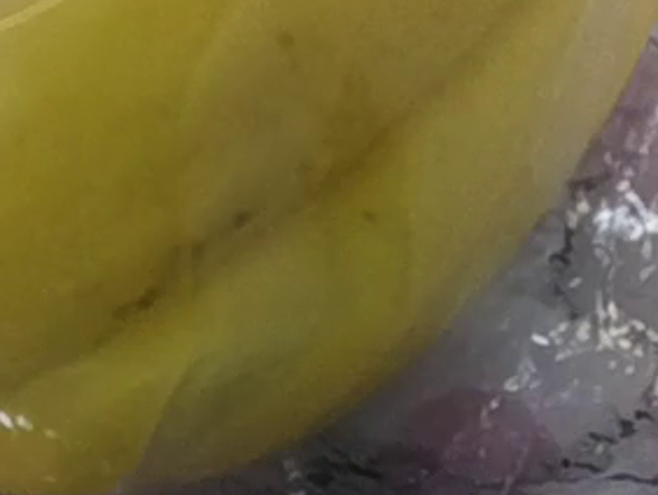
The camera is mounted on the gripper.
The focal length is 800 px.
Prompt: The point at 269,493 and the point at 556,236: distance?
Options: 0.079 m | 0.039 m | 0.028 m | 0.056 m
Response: 0.056 m

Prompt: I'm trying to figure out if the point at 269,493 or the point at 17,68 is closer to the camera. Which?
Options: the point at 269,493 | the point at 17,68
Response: the point at 17,68

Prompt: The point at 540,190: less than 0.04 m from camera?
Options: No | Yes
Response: No

